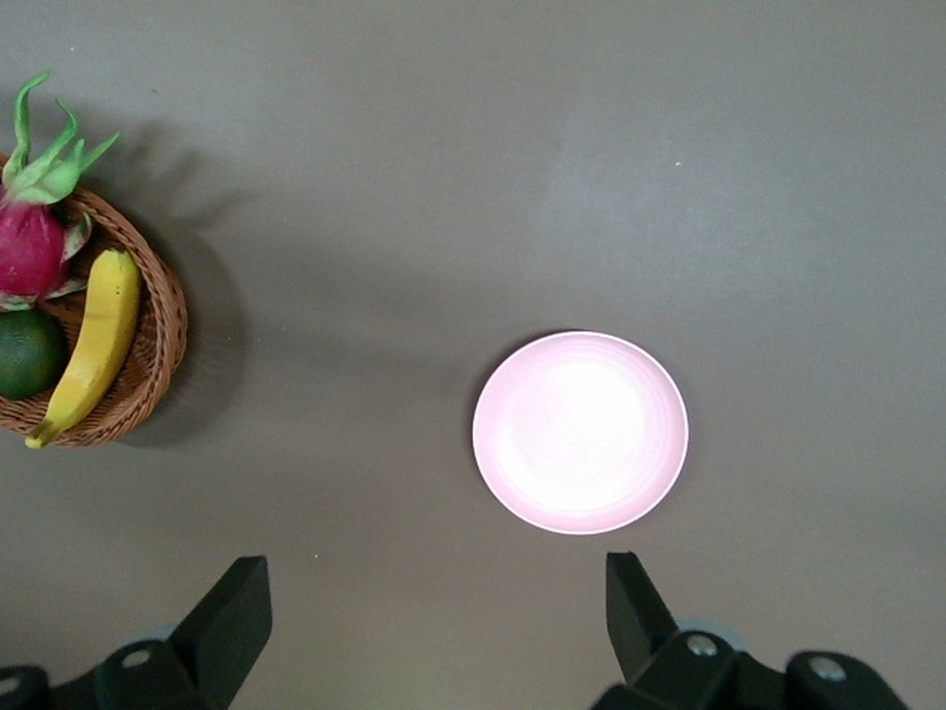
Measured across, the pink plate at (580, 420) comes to 8 in.
